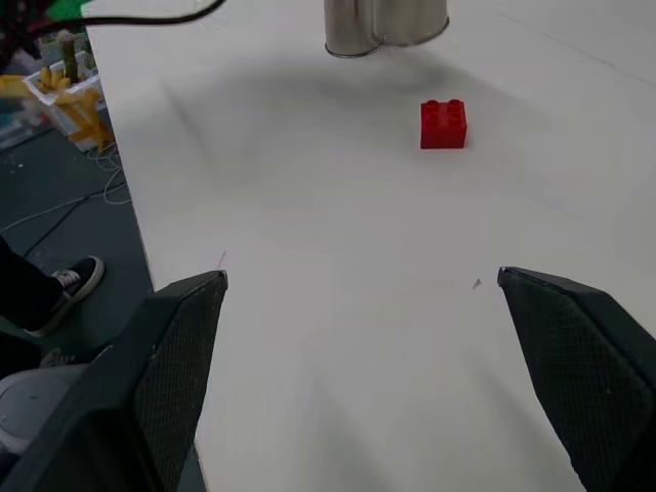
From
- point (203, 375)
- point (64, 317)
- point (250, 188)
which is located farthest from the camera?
point (64, 317)

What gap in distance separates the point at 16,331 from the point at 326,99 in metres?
1.166

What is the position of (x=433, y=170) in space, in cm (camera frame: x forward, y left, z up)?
(27.6, -7.5, 5.1)

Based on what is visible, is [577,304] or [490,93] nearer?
[577,304]

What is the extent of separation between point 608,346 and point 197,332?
7.3 centimetres

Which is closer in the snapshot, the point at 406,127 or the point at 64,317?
the point at 406,127

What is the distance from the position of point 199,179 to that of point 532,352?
269 millimetres

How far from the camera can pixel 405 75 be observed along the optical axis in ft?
1.166

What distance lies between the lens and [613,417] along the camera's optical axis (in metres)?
0.063

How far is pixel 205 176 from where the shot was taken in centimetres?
30.8

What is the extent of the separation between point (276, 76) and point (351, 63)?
72 mm

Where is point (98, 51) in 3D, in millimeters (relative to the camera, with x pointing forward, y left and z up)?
(475, 266, 231)

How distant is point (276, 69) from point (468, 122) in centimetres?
19.4

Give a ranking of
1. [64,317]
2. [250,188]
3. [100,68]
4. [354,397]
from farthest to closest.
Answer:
[64,317]
[100,68]
[250,188]
[354,397]

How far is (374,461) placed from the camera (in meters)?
0.164

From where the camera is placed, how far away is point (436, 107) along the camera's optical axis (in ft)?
0.940

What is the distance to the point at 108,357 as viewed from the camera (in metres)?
0.063

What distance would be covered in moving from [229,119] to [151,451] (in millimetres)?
326

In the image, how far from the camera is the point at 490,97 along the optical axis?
0.318 meters

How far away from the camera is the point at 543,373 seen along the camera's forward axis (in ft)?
0.273

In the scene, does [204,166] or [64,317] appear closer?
[204,166]

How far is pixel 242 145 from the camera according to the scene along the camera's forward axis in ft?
1.063

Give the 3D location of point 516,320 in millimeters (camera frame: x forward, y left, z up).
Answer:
(97, -47, -18)
